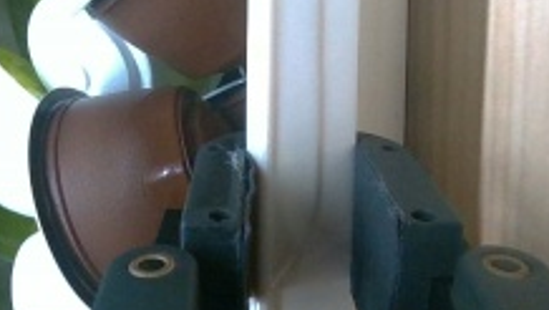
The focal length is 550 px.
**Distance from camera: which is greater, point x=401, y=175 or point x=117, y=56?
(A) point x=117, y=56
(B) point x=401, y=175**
(A)

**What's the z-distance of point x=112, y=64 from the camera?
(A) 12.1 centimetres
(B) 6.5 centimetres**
(A)

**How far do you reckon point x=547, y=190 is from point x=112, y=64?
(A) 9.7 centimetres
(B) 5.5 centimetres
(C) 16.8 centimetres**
(A)

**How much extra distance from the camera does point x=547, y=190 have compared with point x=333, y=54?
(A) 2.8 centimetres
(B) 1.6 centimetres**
(A)

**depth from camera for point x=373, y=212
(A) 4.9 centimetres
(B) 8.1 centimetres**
(B)

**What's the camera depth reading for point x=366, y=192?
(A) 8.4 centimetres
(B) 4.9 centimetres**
(A)

